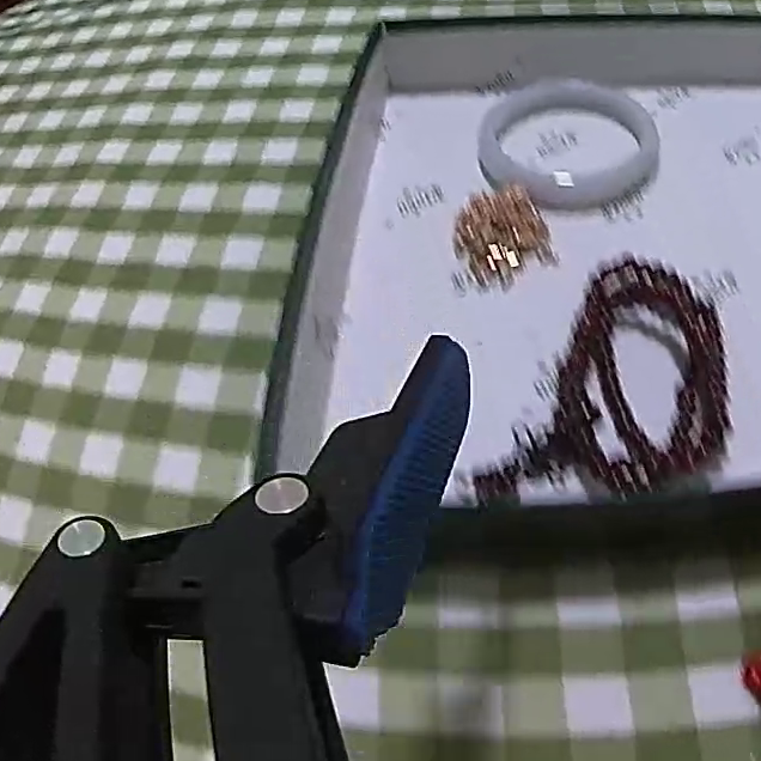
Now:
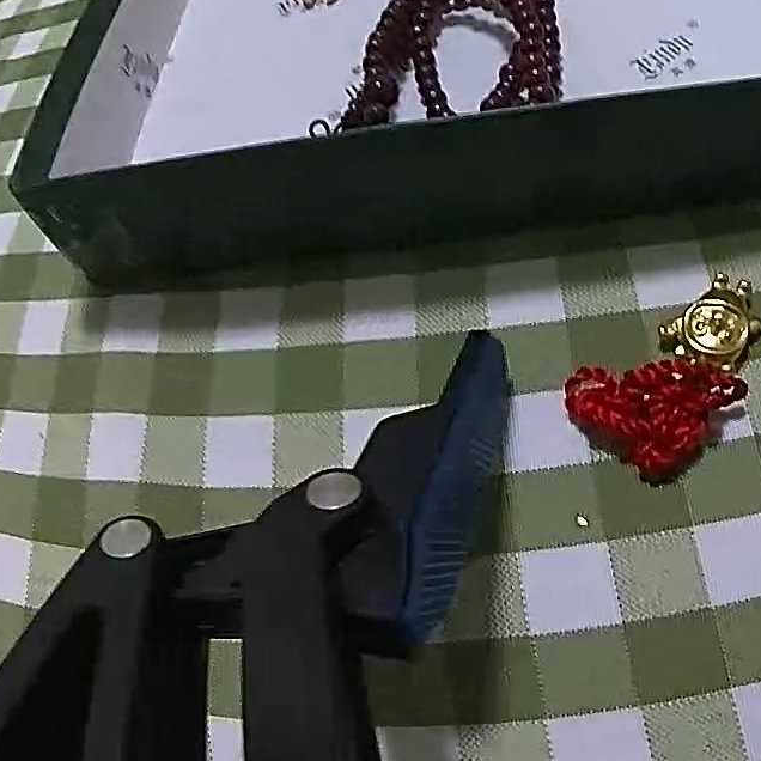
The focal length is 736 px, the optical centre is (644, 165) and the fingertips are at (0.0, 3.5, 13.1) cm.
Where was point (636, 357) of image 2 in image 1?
out of view
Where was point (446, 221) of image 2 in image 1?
[641, 530]
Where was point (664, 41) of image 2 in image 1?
out of view
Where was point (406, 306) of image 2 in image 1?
[609, 596]
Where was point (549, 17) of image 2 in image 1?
[716, 339]
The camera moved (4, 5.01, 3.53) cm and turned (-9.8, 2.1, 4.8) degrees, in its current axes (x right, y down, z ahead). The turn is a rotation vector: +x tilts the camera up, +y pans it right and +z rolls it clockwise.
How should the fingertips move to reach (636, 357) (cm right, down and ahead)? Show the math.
Same point in image 1: out of view, so can't triangulate
Estimated depth: about 13.3 cm
Right of the camera = (x - centre x) * depth / focal length = (636 - 644) * 13.3 / 736 = -0.1 cm
Down from the camera = (y - centre y) * depth / focal length = (357 - 165) * 13.3 / 736 = 3.5 cm
Offset = (right, down, depth) - fingertips = (-0.1, 3.5, 13.3) - (0.0, 3.5, 13.1) = (-0.1, 0.0, 0.2) cm
If I closed now, would that point be between the fingertips? yes
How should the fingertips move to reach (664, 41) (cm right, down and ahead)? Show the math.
Same point in image 1: out of view, so can't triangulate
Estimated depth: about 19.2 cm
Right of the camera = (x - centre x) * depth / focal length = (664 - 644) * 19.2 / 736 = 0.5 cm
Down from the camera = (y - centre y) * depth / focal length = (41 - 165) * 19.2 / 736 = -3.2 cm
Offset = (right, down, depth) - fingertips = (0.5, -3.2, 19.2) - (0.0, 3.5, 13.1) = (0.5, -6.7, 6.1) cm
If I closed now, would that point be between the fingertips? no
